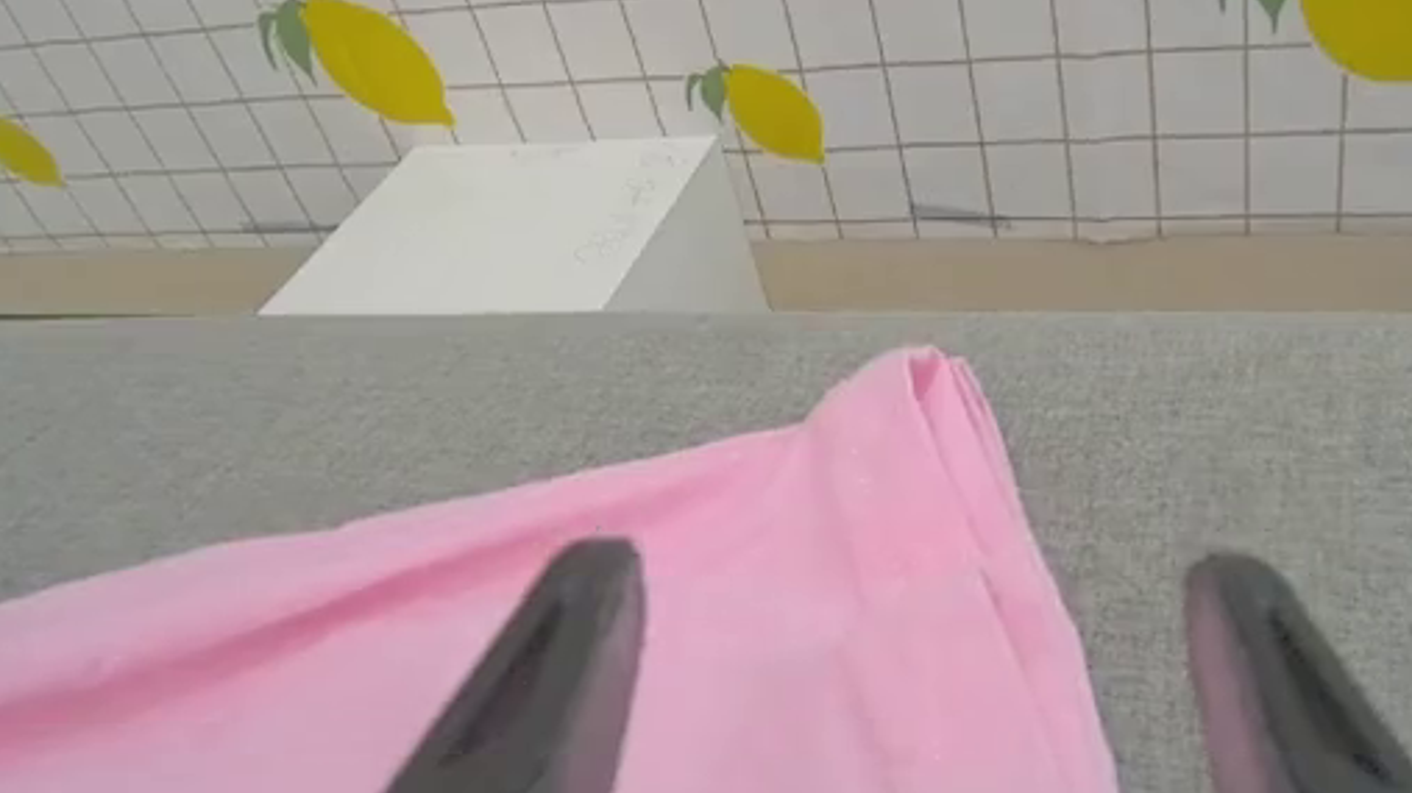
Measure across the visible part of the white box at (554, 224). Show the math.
Physical size ≈ 24.3 cm
Opposite edges: (340, 227), (744, 223)
Apparent size = √((744 − 340)² + (227 − 223)²) = 404 px
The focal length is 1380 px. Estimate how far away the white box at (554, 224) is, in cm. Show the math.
Depth = focal length × physical size / apparent size = 1380 × 24.3 / 404 = 83.0 cm
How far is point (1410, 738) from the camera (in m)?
0.173
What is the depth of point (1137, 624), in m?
0.197
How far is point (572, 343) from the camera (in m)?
0.296
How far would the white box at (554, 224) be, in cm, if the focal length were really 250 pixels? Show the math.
Depth = focal length × physical size / apparent size = 250 × 24.3 / 404 = 15.0 cm
